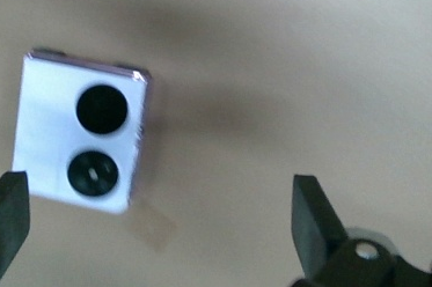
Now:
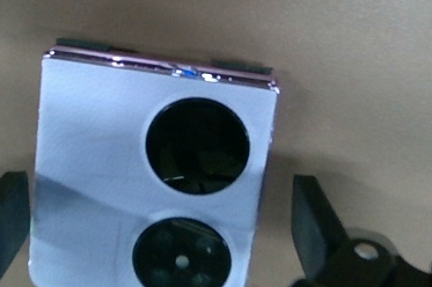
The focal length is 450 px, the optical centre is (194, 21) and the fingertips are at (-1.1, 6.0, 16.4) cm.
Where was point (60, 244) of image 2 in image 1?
[28, 164]
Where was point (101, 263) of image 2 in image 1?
[50, 175]
